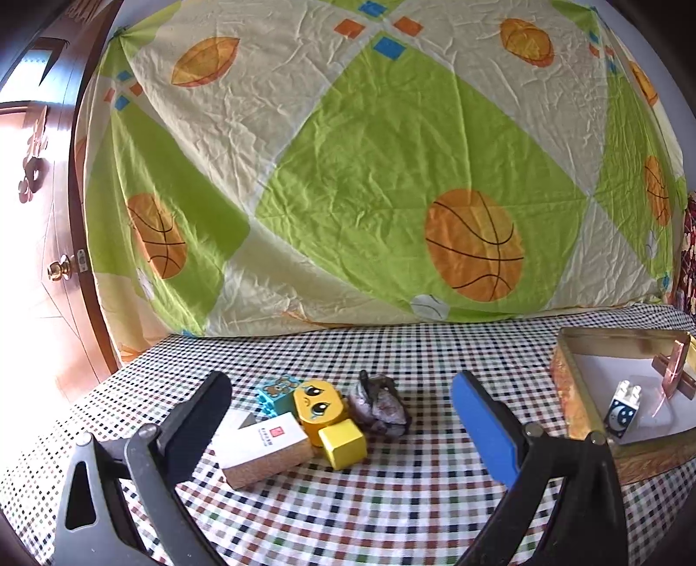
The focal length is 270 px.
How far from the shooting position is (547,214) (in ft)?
0.970

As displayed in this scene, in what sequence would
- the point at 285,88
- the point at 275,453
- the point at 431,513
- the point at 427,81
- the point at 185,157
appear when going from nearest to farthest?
the point at 431,513 → the point at 275,453 → the point at 427,81 → the point at 285,88 → the point at 185,157

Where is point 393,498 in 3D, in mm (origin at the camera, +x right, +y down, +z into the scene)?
(38, 143, 148)

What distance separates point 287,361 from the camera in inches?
14.12

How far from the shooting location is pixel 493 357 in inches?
11.70

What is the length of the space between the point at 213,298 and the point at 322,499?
35.6 centimetres

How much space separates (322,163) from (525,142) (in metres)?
0.303

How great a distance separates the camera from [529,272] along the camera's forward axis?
0.326m

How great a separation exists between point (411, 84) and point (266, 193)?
26.0 cm

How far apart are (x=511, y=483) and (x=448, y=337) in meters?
0.330

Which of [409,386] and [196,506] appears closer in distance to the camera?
[196,506]

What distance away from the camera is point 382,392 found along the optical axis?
0.749 ft

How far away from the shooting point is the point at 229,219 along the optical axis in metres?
0.381

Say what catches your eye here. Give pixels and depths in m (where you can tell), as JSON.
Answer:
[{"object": "wooden door", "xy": [57, 244]}, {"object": "white-and-blue moon-print toy brick", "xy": [623, 409]}, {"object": "yellow wooden cube", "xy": [342, 445], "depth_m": 0.176}, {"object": "white-and-cork rectangular block", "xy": [261, 453], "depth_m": 0.174}, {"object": "small multicoloured checked cloth", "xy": [392, 501], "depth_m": 0.146}, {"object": "green-and-cream basketball-print sheet", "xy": [348, 174], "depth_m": 0.322}]

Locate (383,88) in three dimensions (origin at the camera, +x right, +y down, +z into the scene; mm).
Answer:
(58, -285, 276)

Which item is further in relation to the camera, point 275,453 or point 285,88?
point 285,88

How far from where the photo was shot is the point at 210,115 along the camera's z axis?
12.02 inches

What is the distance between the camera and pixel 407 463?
178 mm
